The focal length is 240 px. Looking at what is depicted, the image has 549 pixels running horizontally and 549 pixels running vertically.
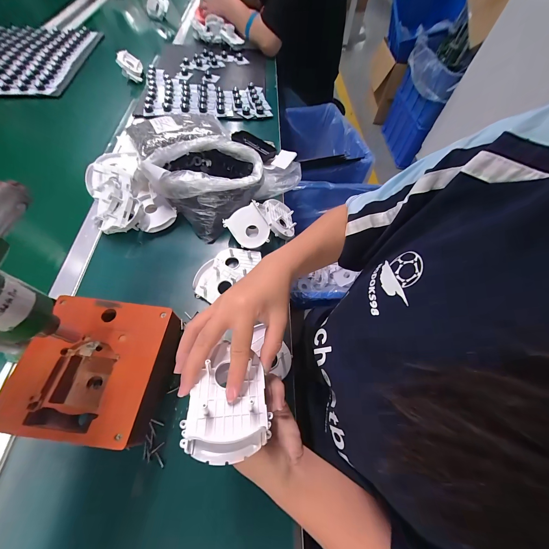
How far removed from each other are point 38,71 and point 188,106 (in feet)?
1.51

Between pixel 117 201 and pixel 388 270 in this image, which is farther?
pixel 117 201

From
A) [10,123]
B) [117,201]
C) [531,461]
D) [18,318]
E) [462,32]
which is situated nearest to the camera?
[531,461]

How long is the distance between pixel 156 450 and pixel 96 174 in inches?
19.04

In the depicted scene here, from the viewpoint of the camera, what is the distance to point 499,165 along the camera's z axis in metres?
0.18

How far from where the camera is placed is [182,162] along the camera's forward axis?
476 millimetres

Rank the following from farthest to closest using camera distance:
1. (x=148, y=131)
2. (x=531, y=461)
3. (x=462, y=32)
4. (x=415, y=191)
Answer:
(x=462, y=32) → (x=148, y=131) → (x=415, y=191) → (x=531, y=461)

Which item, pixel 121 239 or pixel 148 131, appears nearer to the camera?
pixel 121 239

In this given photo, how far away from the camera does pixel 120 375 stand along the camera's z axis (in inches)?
10.80

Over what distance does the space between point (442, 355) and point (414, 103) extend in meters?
1.63

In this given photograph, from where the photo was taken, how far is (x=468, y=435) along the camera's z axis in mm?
154

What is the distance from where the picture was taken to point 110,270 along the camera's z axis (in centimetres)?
41.5

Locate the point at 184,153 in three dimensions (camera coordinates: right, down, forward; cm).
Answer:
(-17.9, -24.1, 47.2)

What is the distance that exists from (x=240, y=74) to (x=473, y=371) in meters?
1.03

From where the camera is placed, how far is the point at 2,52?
703 mm

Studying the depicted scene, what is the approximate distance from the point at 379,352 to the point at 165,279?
36.0 centimetres

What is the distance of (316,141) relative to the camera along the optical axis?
1.14 metres

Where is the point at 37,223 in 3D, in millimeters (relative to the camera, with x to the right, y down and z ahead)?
(-846, -180, 848)

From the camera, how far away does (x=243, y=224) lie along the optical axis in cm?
44.2

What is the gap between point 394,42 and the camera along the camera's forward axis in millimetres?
1304

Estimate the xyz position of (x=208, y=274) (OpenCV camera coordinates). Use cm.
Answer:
(-10.7, 0.0, 39.0)

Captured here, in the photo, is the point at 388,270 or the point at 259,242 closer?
the point at 388,270

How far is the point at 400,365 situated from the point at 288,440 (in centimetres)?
13.1
